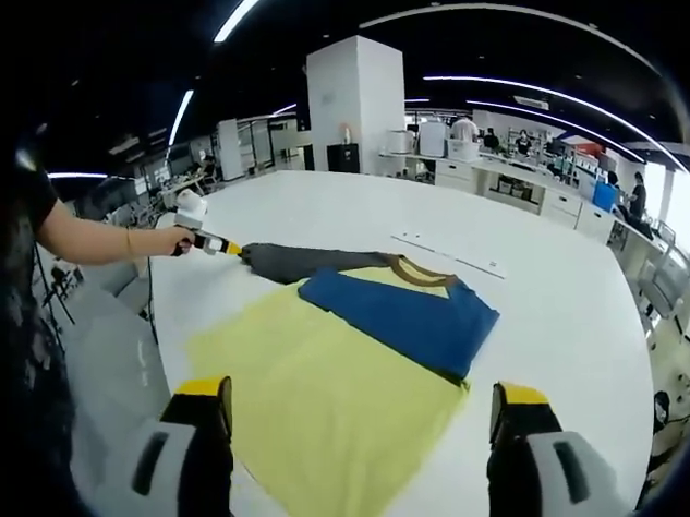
Input: Measure how much further back the spot at pixel (281, 224) is relative to the garment @ (325, 383). In cm, please. Leave out the unit.
Output: 46.5
Input: Tell me the distance between the camera and the spot at pixel (432, 236). In cm, please. Leave out the unit.
Output: 56.1
Input: Give me the range from the camera to the spot at pixel (491, 123). In cm, please. Leave out the unit.
Output: 467.5
Input: From where this photo was taken, how far away is the spot at pixel (409, 151)? In cm, please. Leave out the unit.
Output: 235.2
Input: What distance is the spot at pixel (397, 211) from the camera at? In cm, please. Leave out the unit.
Output: 73.7
Input: Find the depth of the spot at pixel (263, 435). In cm, please. Leave out the unit.
Output: 18.6
Input: Estimate the distance between the camera and the spot at pixel (270, 132). In cm, please. Leave out the unit.
Output: 545.8
Input: how far between the spot at pixel (397, 211) and the garment @ (325, 383)
In cm, please. Leave out the unit.
Output: 61.2
